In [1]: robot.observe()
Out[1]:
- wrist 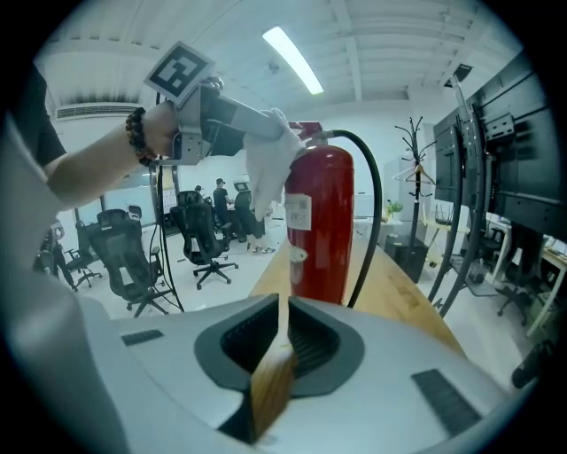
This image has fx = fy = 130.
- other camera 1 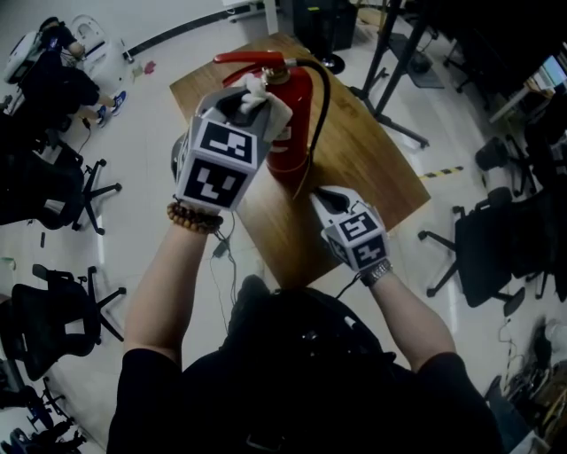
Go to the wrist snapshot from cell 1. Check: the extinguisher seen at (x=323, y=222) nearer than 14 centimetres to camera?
no
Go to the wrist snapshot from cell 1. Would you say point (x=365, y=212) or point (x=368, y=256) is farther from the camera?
point (x=365, y=212)
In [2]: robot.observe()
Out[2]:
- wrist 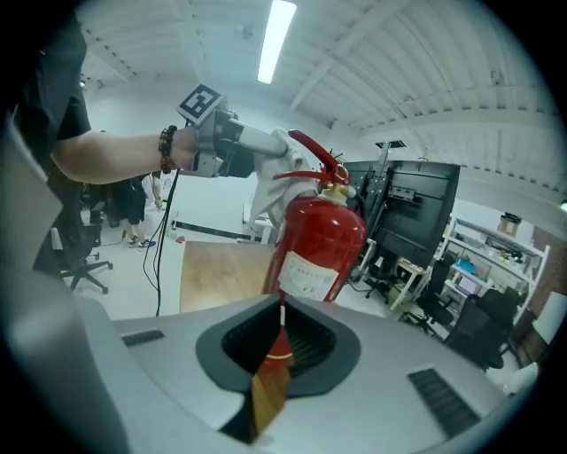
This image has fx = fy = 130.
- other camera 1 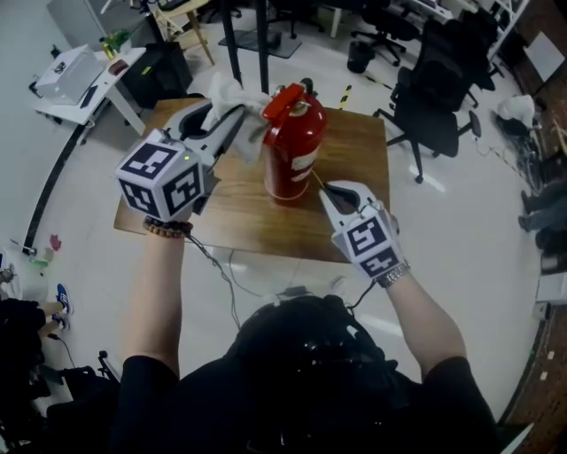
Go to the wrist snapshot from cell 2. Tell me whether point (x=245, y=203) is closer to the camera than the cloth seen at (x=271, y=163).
no
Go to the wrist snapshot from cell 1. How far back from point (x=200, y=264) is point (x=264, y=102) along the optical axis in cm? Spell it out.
sixty-nine centimetres
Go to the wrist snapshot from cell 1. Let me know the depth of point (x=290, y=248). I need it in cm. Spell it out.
twenty-four centimetres
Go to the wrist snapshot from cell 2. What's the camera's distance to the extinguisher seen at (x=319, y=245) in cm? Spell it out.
sixteen centimetres
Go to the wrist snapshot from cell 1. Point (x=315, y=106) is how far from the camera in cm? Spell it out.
two hundred ten centimetres
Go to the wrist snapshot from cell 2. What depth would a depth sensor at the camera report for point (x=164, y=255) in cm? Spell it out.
one hundred forty centimetres
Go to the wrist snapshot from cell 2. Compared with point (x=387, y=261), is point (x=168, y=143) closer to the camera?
yes
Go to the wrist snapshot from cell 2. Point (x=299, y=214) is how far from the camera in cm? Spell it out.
seventeen centimetres
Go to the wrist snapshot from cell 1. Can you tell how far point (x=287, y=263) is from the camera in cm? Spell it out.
sixty-two centimetres
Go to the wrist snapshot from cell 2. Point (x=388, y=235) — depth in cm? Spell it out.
eighty-two centimetres
